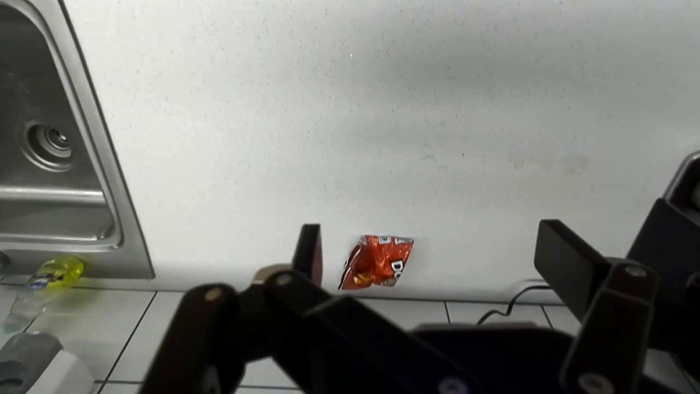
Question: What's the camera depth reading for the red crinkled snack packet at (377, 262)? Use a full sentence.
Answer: Measured from the camera, the red crinkled snack packet at (377, 262) is 28.5 inches away.

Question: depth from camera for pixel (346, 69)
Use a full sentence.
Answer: The picture puts pixel (346, 69) at a depth of 23.0 inches.

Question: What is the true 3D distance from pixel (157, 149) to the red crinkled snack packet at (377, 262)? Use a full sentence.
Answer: In the real scene, pixel (157, 149) and the red crinkled snack packet at (377, 262) are separated by 16.6 inches, point to point.

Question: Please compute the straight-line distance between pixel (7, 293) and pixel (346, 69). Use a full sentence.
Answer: A string stretched from pixel (7, 293) to pixel (346, 69) would measure 32.7 inches.

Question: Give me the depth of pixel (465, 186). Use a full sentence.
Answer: Pixel (465, 186) has a depth from the camera of 27.1 inches.

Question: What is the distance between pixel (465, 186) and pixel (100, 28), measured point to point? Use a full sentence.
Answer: Measured point to point, pixel (465, 186) and pixel (100, 28) are 23.8 inches apart.

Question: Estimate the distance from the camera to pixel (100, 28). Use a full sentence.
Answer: From the viewpoint of this photo, pixel (100, 28) is 22.0 inches away.

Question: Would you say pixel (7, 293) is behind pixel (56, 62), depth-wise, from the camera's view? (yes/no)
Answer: Yes.

